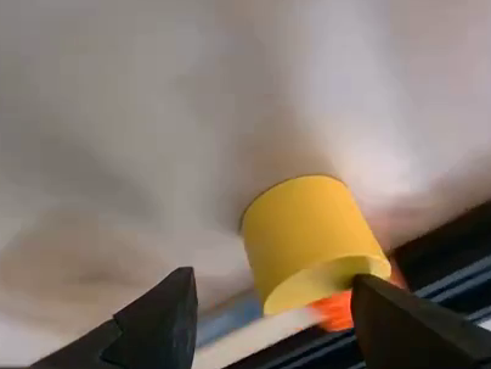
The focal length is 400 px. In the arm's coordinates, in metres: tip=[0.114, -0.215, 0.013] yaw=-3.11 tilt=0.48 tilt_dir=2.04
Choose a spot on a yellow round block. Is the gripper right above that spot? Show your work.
Yellow round block: at (314, 240)
Spot straight below the gripper: (277, 284)
Error right in the image ≈ 0.008 m
Error up in the image ≈ 0.016 m
Image right, in the arm's axes = (cos(yaw), sin(yaw)) = (cos(-3.11), sin(-3.11)) = (-1.000, -0.032)
Image up, in the arm's axes = (-sin(yaw), cos(yaw)) = (0.032, -1.000)
Move = error right · image right + error up · image up = 0.008 · (-1.000, -0.032) + 0.016 · (0.032, -1.000) = (-0.007, -0.016) m
Goal = tip + move = (0.114, -0.215) + (-0.007, -0.016) = (0.107, -0.231) m
Length of the move = √((-0.007)² + (-0.016)²) = 0.017 m
Lined up (within 0.02 m)? 0.017 < 0.02, so yes
